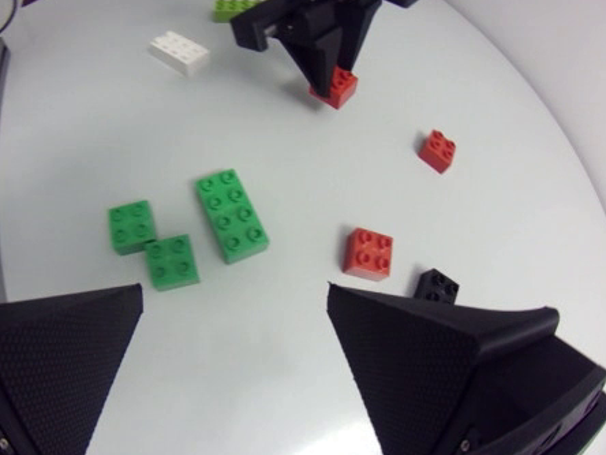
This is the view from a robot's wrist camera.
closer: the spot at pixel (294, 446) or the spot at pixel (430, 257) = spot at pixel (294, 446)
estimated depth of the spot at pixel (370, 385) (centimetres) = 8.8
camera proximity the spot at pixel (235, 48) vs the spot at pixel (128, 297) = spot at pixel (128, 297)
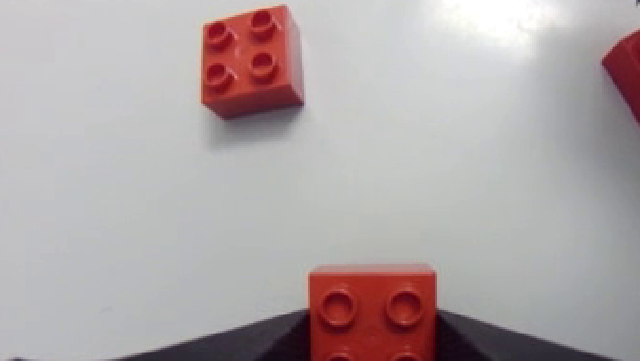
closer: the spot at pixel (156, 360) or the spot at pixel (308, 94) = spot at pixel (156, 360)
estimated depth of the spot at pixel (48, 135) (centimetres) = 17.8
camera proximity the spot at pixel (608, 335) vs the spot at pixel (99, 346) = spot at pixel (608, 335)
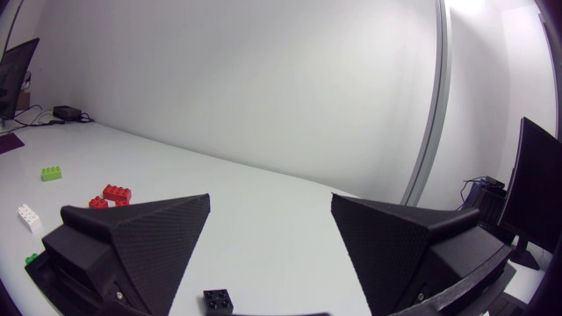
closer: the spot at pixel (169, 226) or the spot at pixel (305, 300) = spot at pixel (169, 226)
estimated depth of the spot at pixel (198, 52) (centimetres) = 70.8
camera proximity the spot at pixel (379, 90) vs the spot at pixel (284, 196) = spot at pixel (284, 196)
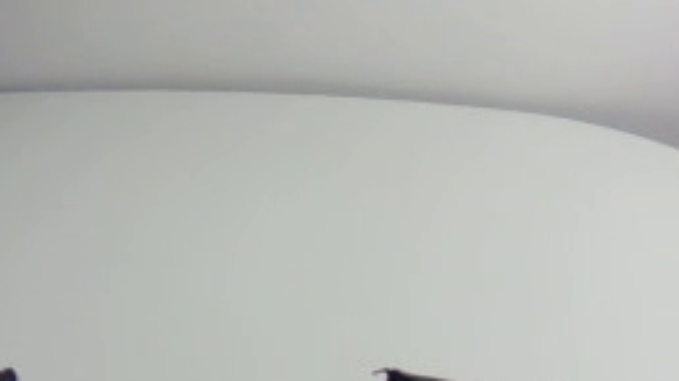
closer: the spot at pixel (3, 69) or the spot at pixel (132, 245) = spot at pixel (132, 245)
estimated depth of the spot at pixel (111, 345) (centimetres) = 35.1
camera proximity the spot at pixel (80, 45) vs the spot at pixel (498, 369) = spot at pixel (498, 369)
